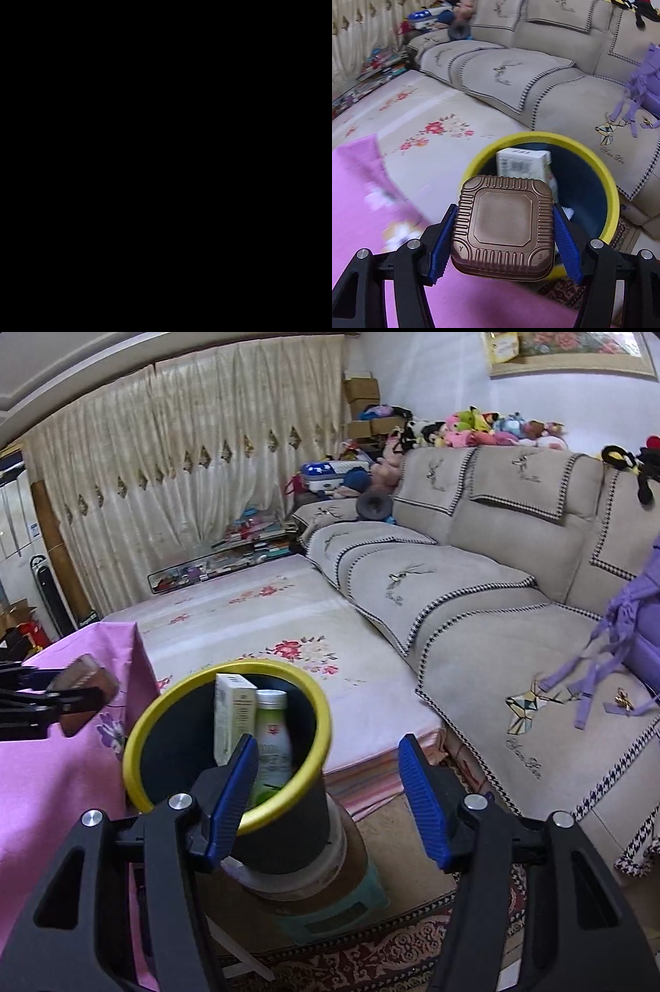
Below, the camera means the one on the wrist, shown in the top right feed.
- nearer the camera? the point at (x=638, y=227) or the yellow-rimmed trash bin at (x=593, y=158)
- The yellow-rimmed trash bin at (x=593, y=158)
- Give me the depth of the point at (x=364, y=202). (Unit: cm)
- Approx. 19.2cm
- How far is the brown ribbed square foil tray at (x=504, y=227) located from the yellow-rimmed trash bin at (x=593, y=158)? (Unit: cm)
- Approx. 23.4cm
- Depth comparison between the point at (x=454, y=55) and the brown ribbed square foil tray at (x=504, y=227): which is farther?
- The point at (x=454, y=55)
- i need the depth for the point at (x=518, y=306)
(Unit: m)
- Approx. 0.128m
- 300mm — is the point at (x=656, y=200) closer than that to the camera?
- No
